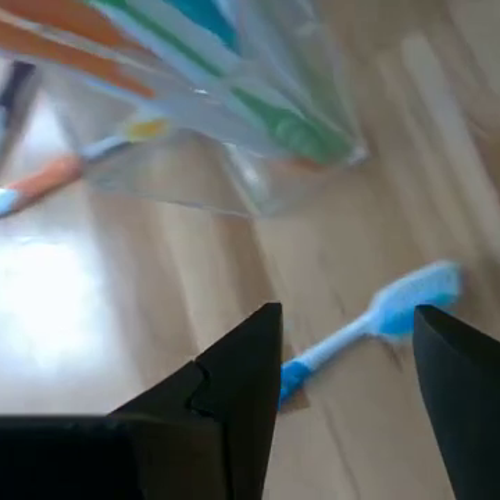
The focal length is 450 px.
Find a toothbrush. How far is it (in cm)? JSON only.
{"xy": [184, 43], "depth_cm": 12.5}
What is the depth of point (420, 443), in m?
0.150
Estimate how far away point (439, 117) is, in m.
0.154
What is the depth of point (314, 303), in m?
0.171
